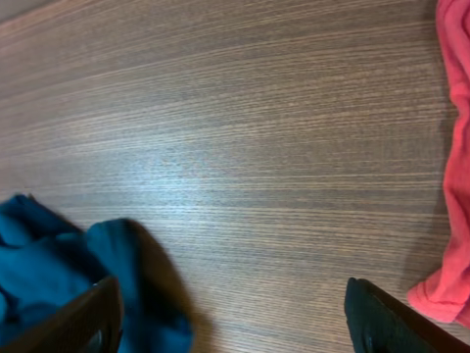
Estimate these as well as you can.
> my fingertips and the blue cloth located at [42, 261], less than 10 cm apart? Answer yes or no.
no
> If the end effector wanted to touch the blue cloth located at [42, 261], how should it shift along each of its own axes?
18.8 cm to the left, then 12.6 cm down, then 16.4 cm forward
